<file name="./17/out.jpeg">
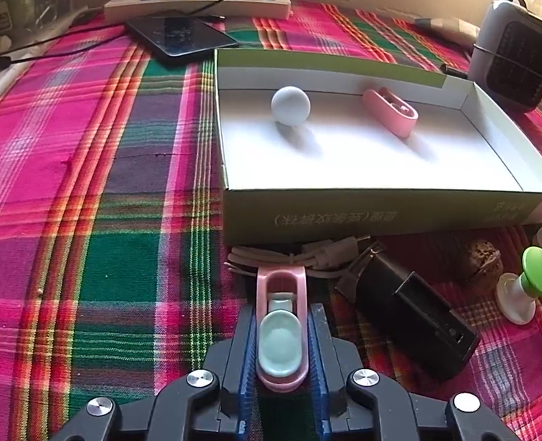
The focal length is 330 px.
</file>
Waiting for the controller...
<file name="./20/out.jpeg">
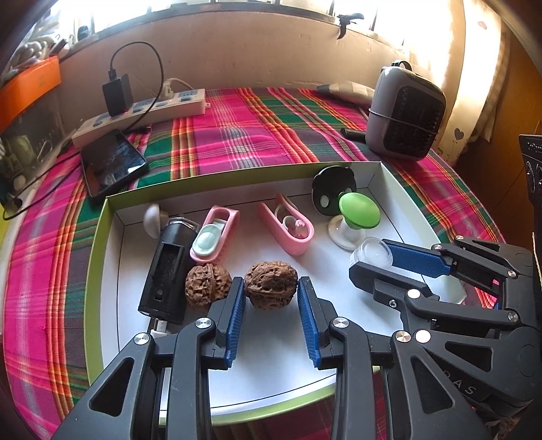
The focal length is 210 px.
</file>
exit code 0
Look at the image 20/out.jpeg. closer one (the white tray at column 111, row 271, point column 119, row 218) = The white tray at column 111, row 271.
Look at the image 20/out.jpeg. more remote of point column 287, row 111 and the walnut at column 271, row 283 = Point column 287, row 111.
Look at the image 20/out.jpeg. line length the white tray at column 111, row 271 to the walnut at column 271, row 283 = 11 centimetres.
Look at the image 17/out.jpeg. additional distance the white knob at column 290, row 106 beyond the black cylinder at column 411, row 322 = 8 centimetres.
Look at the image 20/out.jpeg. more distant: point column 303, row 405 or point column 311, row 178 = Point column 311, row 178.
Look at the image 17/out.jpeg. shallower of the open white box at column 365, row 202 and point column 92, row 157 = The open white box at column 365, row 202.
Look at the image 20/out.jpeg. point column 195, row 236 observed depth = 13 centimetres.
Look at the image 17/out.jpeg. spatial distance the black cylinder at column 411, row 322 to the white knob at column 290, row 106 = 15 centimetres.
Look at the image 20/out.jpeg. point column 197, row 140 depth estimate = 23 centimetres.
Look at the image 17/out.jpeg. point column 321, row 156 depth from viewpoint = 20 centimetres.
